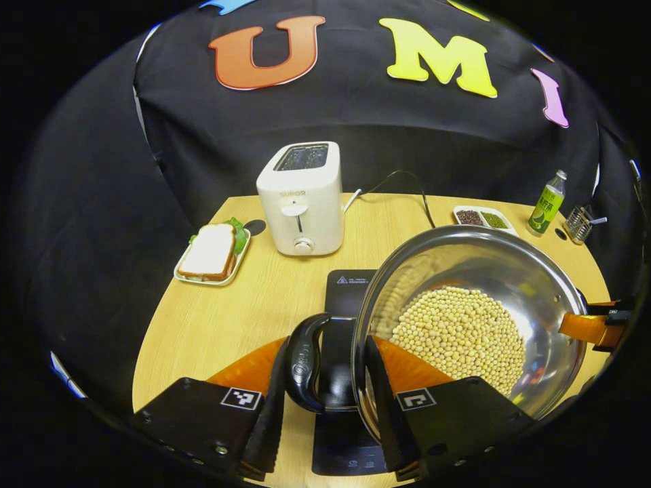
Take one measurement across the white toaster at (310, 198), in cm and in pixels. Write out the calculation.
Real size ~ 11.4 cm
Edges: (262, 203), (341, 196)
Apparent size = sqrt((341 - 262)**2 + (203 - 196)**2) = 79 px
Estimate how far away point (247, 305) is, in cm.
29.6
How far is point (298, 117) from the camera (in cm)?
44.3
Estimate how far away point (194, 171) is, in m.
0.518
